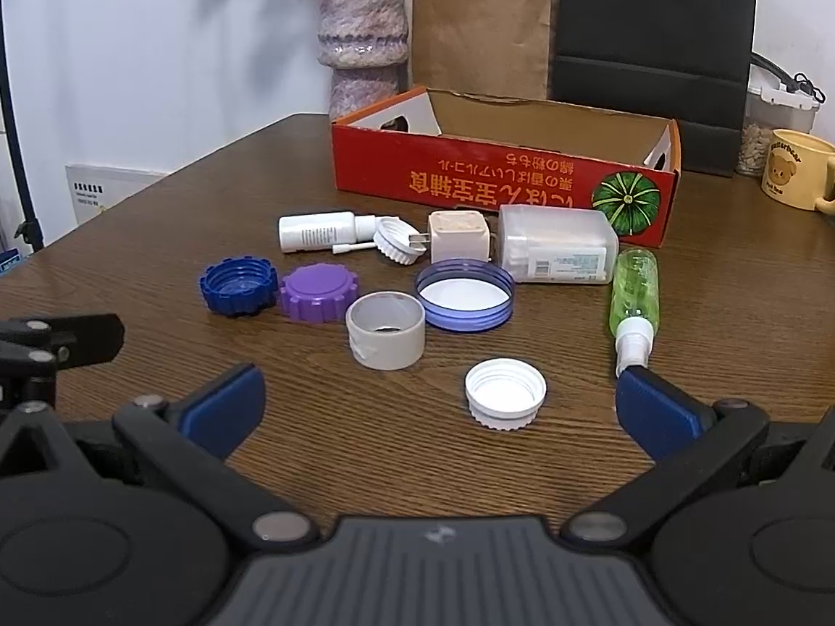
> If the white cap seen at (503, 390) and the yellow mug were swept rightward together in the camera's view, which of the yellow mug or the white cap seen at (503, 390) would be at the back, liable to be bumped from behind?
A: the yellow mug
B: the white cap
B
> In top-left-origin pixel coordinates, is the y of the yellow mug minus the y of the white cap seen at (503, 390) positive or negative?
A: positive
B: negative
B
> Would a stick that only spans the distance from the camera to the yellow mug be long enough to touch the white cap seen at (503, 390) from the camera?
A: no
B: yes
B
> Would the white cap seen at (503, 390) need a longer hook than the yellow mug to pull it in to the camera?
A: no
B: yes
A
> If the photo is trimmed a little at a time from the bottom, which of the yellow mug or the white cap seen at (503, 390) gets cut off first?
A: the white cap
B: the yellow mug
A
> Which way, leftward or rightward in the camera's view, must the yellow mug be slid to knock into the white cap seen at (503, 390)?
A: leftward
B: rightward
A
